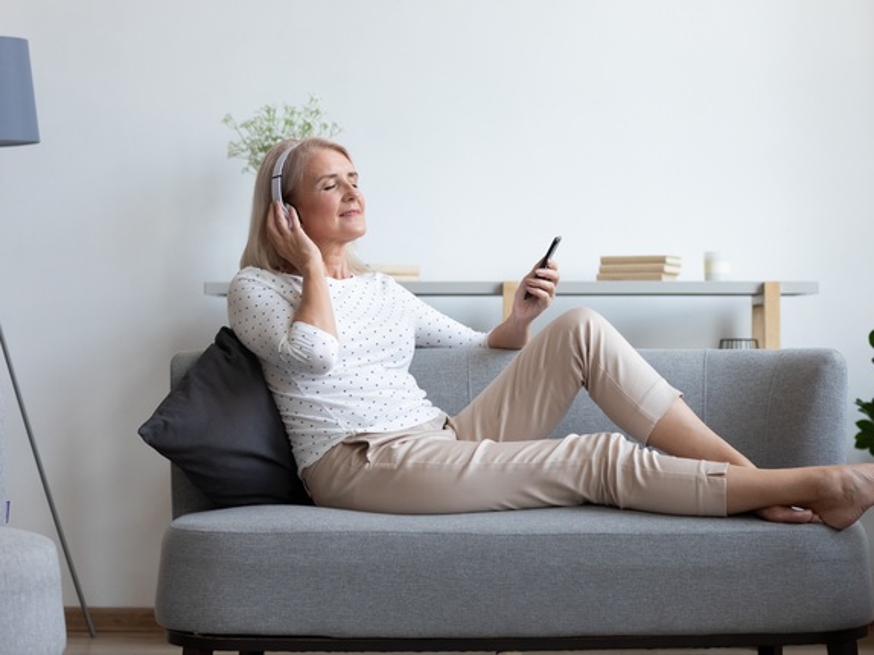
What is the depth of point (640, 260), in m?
3.471
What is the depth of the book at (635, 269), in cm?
347.1
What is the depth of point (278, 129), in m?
3.602
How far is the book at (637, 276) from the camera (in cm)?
347.7
